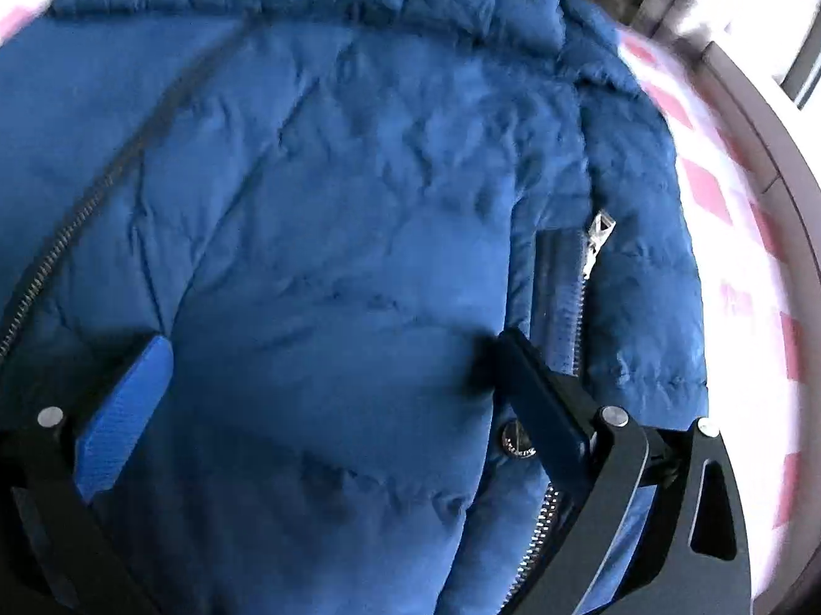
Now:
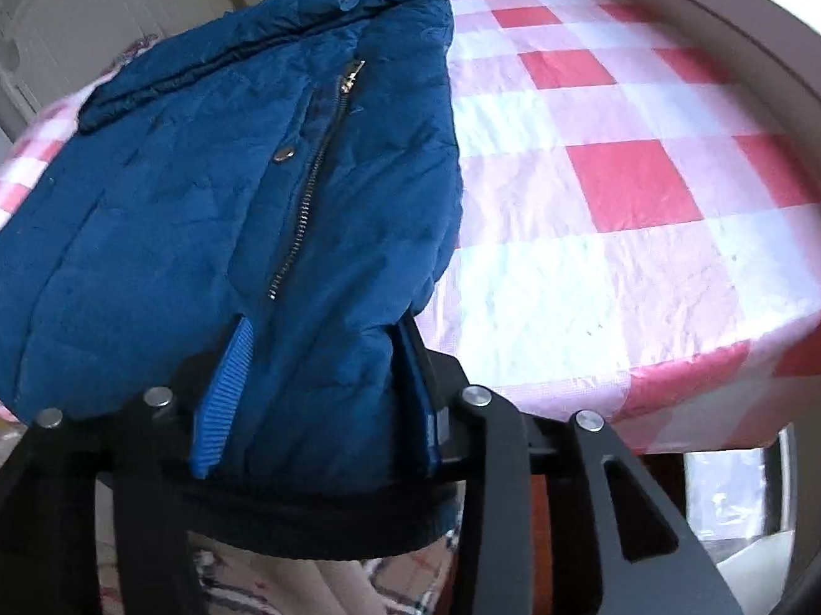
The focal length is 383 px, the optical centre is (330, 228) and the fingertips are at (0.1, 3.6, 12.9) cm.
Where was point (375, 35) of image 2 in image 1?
[611, 158]
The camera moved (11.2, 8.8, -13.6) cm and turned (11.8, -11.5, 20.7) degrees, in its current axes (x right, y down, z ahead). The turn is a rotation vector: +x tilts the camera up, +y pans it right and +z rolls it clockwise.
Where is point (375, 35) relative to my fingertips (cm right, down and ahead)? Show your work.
Same point in image 1: (611, 158)
Lens distortion: too large to triangulate
Depth by eye ≈ 26.5 cm
Right of the camera ≈ 3.4 cm
Down from the camera ≈ -14.8 cm
From the fingertips = (right, down, depth) - fingertips = (3.4, -14.8, 26.5) - (0.1, 3.6, 12.9) = (3.3, -18.4, 13.6) cm
Would the fingertips close on that exact spot? no
